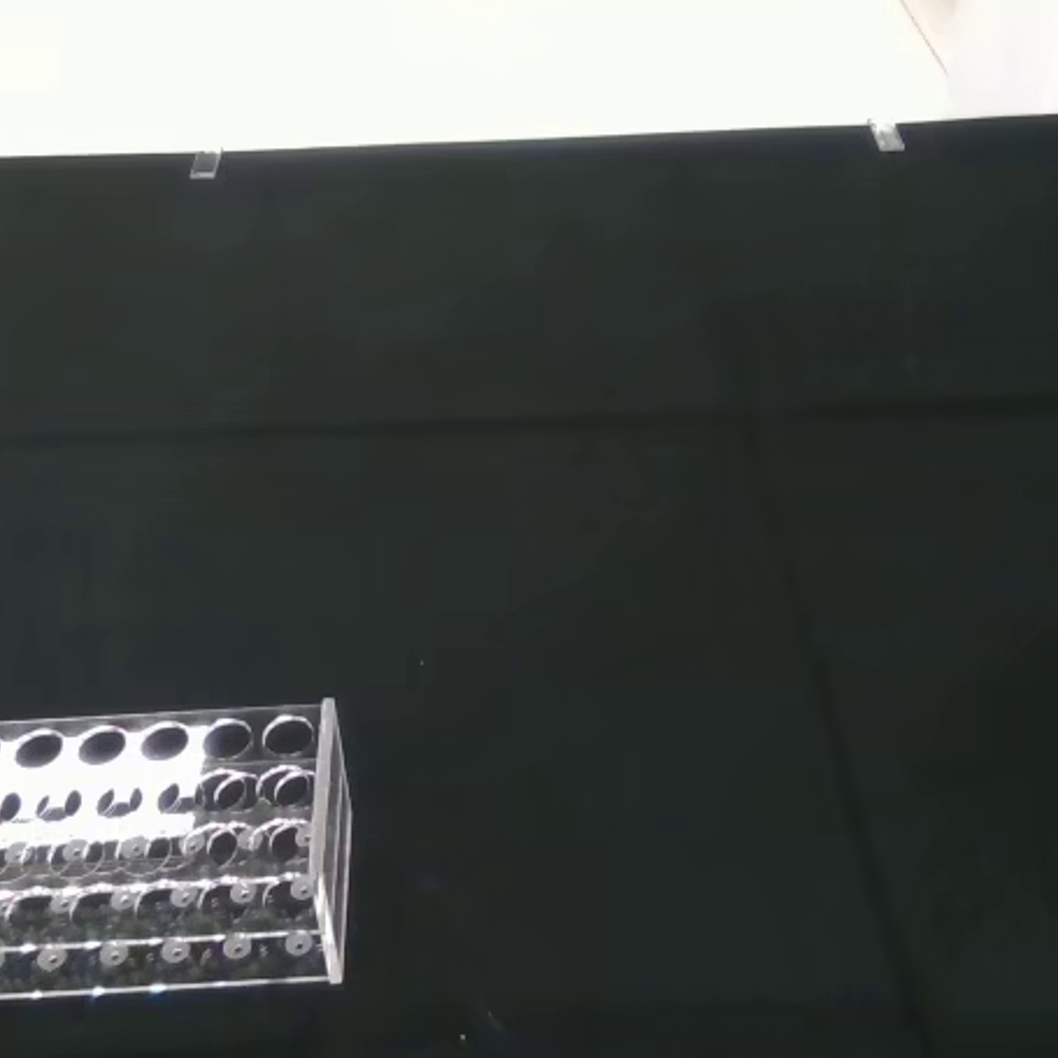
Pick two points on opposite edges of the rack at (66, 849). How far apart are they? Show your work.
Physical size ≈ 10.7 cm
Edge pixels: (48, 718), (61, 995)
Apparent size = sqrt((61 - 48)^2 + (995 - 718)^2) = 277 px
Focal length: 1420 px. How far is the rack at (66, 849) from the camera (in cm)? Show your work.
Distance from the camera = focal length * physical size / apparent size = 1420 * 10.7 / 277 = 54.9 cm
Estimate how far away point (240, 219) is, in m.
0.986
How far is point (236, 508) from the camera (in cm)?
75.9
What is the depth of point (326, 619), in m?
0.696
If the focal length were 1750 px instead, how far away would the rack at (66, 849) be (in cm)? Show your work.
Distance from the camera = focal length * physical size / apparent size = 1750 * 10.7 / 277 = 67.6 cm
